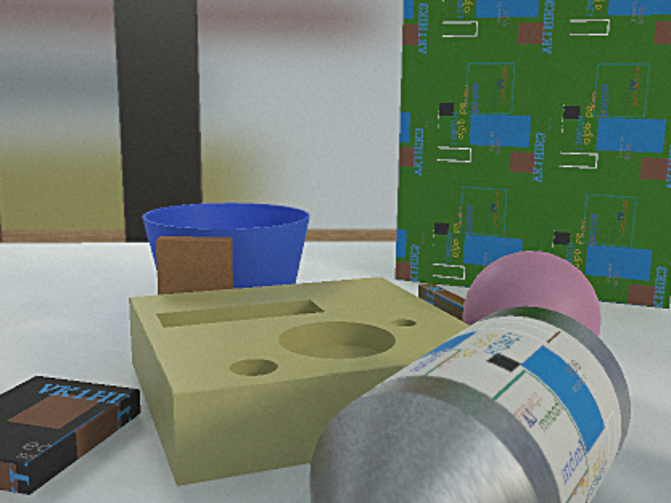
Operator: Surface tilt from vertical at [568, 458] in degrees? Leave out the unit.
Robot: 24
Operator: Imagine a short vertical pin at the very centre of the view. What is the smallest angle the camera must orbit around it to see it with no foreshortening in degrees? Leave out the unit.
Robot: 12
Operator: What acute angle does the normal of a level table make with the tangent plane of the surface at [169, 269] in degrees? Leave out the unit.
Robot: 0
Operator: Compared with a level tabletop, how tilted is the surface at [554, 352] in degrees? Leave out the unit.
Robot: 27
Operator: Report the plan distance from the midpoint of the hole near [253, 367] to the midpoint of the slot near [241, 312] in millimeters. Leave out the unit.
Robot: 76
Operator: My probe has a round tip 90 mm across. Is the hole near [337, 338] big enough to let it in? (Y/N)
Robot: N
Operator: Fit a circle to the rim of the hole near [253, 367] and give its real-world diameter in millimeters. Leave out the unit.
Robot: 19
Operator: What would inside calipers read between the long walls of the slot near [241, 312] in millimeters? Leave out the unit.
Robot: 24
